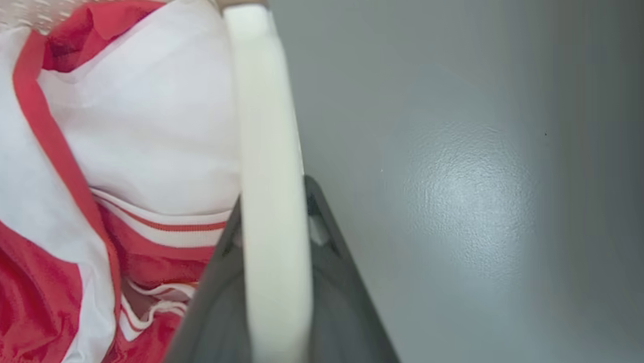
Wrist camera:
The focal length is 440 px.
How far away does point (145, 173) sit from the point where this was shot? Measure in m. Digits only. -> 0.178
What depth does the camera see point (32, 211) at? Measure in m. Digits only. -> 0.165
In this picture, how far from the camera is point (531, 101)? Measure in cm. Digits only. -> 21.6
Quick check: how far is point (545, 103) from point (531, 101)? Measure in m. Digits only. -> 0.006
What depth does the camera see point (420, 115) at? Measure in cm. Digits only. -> 22.0
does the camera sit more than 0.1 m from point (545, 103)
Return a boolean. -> True
